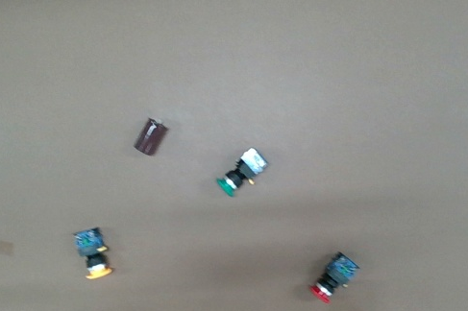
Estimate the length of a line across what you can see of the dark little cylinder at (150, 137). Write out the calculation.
True size ≈ 5.1 cm
Edges: (142, 151), (159, 122)
Size in pixels = √((159 − 142)² + (151 − 122)²) = 34 px
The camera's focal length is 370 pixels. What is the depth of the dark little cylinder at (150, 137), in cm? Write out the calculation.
Depth = focal length × true size ÷ size in pixels = 370 × 5.1 ÷ 34 = 55.5 cm
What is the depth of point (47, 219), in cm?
61.8
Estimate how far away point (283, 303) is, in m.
0.62
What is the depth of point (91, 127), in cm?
59.2
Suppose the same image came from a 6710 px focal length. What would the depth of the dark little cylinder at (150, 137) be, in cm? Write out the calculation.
Depth = focal length × true size ÷ size in pixels = 6710 × 5.1 ÷ 34 = 1006.5 cm
